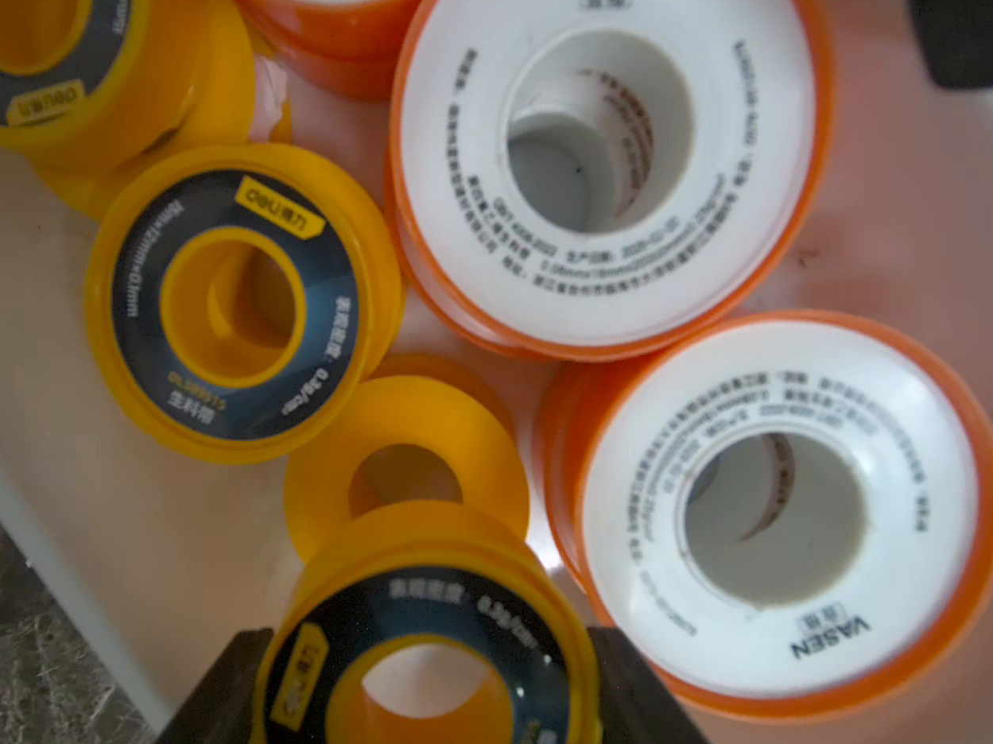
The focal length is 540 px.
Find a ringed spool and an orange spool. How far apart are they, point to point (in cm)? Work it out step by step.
Ringed spool: at (609, 131), depth ≈ 11.0 cm
Orange spool: at (333, 16), depth ≈ 9.4 cm
Difference in the image plane ≈ 5.6 cm
Depth difference = 11.0 − 9.4 = 1.6 cm
Total distance = √(difference in the image plane² + depth difference²) = √(5.6² + 1.6²) = 5.8 cm
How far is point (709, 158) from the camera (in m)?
0.09
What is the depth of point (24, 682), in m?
0.17
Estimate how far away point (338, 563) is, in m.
0.08
